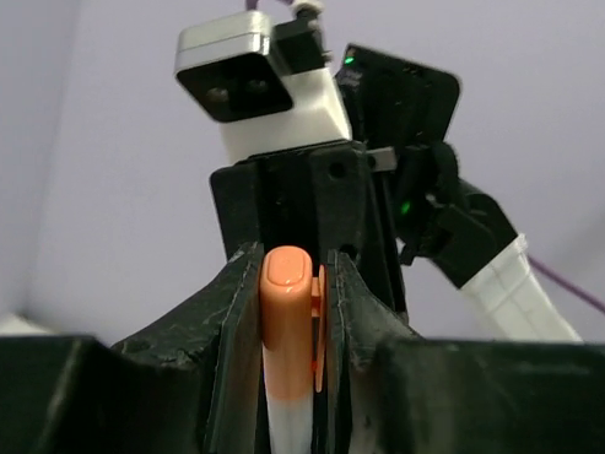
the point at (166, 242) z-depth - 84.7 cm
distance camera to the point at (3, 0) - 60.8 cm
the point at (423, 20) to the point at (513, 306) dist - 47.0 cm
depth diff the point at (26, 268) - the point at (423, 20) - 24.4 cm
depth reading for the point at (73, 232) - 88.3 cm
nearer to lens (the point at (513, 306) / the point at (243, 190)) - the point at (243, 190)
range the point at (73, 232) to the point at (243, 190) - 77.9 cm
